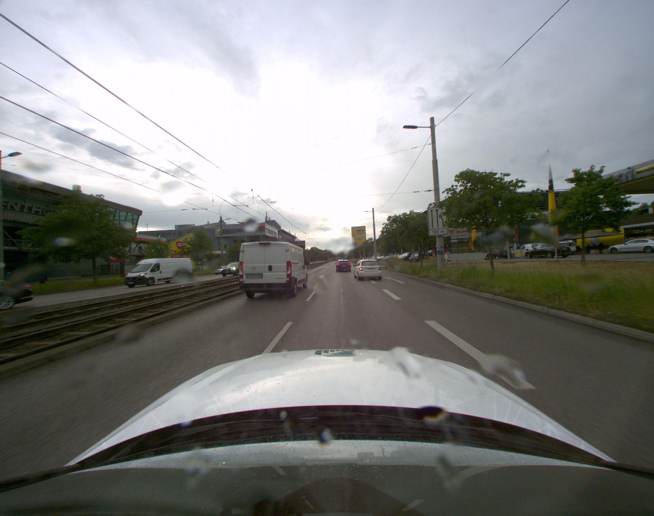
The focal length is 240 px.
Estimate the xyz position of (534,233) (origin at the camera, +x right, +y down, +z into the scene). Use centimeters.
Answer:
(4369, -484, 5280)

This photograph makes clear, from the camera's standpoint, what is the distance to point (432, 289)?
11.4 meters

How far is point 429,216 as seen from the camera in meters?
17.2

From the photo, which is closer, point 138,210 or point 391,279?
point 391,279

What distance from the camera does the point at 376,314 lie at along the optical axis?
21.6 ft

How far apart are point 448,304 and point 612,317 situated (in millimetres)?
3393

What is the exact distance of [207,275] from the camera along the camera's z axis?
136 ft

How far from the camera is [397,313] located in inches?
263

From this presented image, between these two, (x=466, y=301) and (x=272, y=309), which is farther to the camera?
(x=466, y=301)

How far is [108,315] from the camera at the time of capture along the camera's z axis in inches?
311

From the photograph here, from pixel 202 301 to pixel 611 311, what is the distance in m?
11.9

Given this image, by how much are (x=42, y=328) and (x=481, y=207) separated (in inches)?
580

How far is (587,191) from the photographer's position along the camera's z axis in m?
13.9

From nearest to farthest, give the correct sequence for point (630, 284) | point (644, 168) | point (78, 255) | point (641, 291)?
1. point (641, 291)
2. point (630, 284)
3. point (644, 168)
4. point (78, 255)

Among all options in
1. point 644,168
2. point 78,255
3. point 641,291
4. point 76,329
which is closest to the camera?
point 641,291

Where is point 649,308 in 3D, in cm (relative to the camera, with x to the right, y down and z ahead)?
(623, 100, 480)

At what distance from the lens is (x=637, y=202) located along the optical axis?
13083mm

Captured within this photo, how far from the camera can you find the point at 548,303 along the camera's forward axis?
650 centimetres

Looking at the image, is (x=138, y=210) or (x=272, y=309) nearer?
(x=272, y=309)

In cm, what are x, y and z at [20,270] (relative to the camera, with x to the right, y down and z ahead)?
(-4553, 201, 3584)

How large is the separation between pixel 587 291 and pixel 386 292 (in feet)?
19.8

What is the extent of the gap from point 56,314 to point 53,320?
1.80 meters

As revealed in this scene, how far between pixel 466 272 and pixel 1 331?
1693cm
